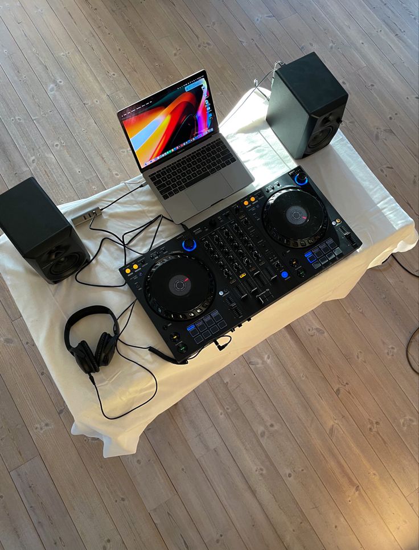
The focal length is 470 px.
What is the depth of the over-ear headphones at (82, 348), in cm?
123.6
